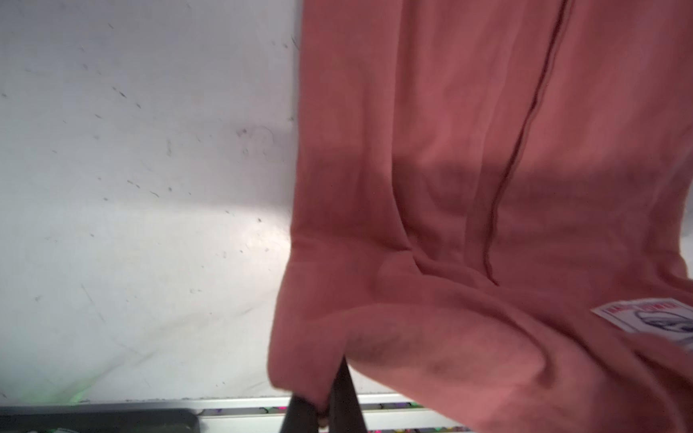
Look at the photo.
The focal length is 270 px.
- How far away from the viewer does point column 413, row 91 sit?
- Depth: 0.135 meters.
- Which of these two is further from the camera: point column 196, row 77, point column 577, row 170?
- The more distant is point column 577, row 170.
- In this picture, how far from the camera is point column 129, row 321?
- I'd estimate 0.164 meters.
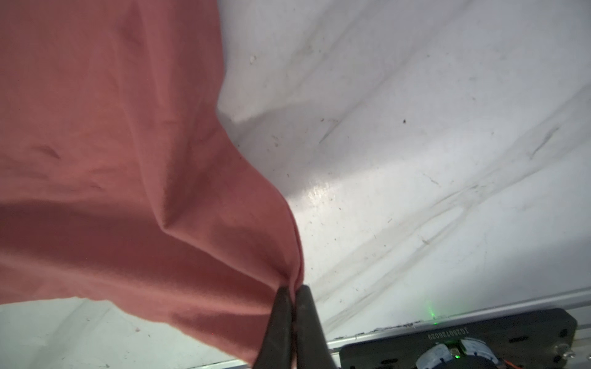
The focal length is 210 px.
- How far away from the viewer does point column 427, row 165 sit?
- Depth: 0.131 meters.
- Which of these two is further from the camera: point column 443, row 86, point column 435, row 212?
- The more distant is point column 435, row 212.
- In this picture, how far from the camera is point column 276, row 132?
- I'd estimate 0.125 meters.
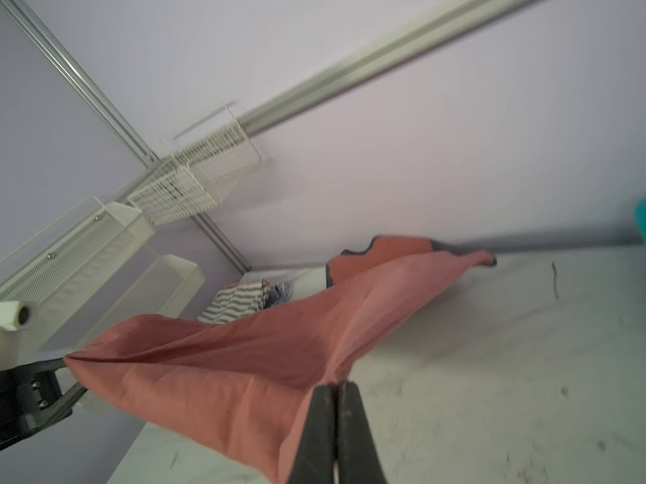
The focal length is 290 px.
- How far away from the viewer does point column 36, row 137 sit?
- Depth: 0.638 meters.
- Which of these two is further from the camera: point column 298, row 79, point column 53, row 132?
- The more distant is point column 53, row 132.
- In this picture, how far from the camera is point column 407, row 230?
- I'd estimate 0.627 meters.
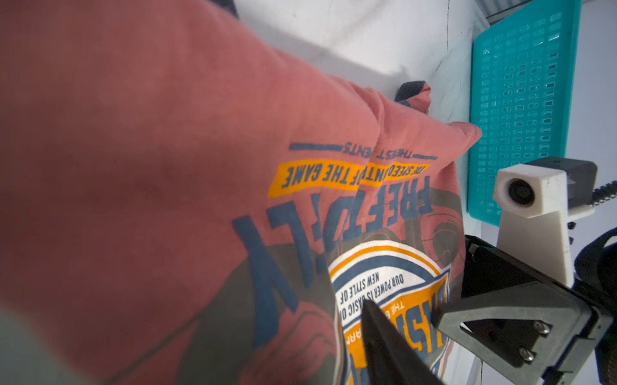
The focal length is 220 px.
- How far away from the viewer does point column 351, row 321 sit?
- Depth: 0.113 meters.
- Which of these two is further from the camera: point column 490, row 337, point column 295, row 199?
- The more distant is point column 490, row 337.
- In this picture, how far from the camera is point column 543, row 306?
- I'd estimate 0.136 meters.
